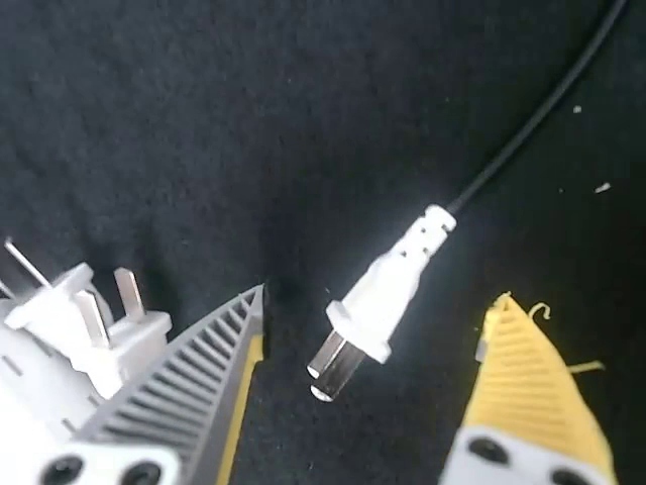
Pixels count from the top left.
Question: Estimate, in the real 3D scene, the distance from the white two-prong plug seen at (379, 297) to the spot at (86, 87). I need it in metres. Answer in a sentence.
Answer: It's about 0.091 m.

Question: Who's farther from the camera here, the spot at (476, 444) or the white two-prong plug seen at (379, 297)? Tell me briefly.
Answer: The white two-prong plug seen at (379, 297).

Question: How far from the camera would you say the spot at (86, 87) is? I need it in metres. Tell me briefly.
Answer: About 0.117 m from the camera.

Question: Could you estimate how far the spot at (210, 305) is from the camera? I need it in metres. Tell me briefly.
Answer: Around 0.125 m.

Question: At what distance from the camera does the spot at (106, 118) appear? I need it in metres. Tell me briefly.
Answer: Maybe 0.118 m.

